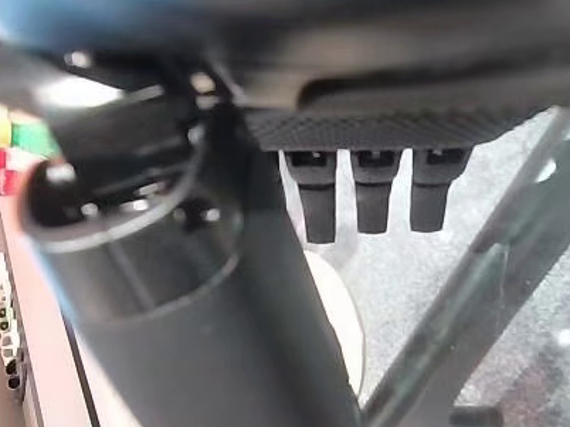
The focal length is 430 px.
Not the pixel distance, the real one: how far is the surface at <464, 382> from the surface at <275, 361> in metres? Just the number.

0.268

Which sits further from the lens, the surface at <427, 300> or the surface at <319, 390>?

surface at <427, 300>

What distance separates the surface at <556, 239> from the camera in metres? Just the number.

0.238

